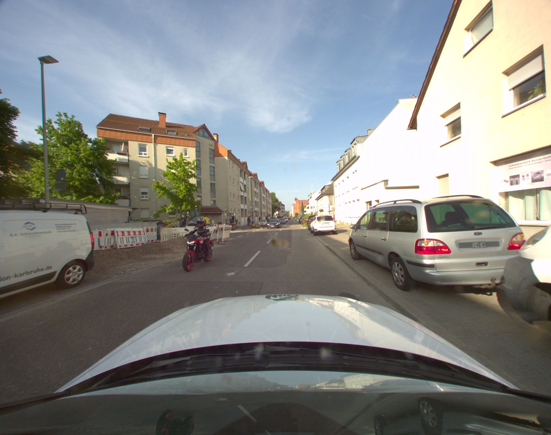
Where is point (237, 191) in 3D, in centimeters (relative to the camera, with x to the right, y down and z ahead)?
(-811, -478, 3966)

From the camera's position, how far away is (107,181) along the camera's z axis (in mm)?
23296

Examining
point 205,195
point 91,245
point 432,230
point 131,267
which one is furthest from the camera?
point 205,195

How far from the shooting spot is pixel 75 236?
4.94 m

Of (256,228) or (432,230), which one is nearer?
(432,230)

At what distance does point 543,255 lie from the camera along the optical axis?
197cm

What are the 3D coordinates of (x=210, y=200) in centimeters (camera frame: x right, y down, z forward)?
(-1125, -258, 3348)

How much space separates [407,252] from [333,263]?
130 inches

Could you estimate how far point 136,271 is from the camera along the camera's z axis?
6.22 metres

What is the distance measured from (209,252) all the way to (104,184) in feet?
78.3

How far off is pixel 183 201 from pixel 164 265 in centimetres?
2010

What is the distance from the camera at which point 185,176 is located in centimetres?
2521

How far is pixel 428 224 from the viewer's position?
11.1ft

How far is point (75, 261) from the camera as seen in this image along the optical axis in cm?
493

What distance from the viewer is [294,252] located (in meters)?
9.05

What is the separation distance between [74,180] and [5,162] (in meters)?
9.94

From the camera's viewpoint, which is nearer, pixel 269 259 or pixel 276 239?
pixel 269 259

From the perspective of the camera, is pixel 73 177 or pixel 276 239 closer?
pixel 276 239

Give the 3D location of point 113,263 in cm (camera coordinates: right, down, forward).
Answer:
(-575, 162, 713)

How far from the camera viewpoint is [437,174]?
974cm

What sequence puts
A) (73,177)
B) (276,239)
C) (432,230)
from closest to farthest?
1. (432,230)
2. (276,239)
3. (73,177)

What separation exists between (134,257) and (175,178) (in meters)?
18.6

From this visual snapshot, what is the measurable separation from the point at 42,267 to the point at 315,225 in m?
14.4
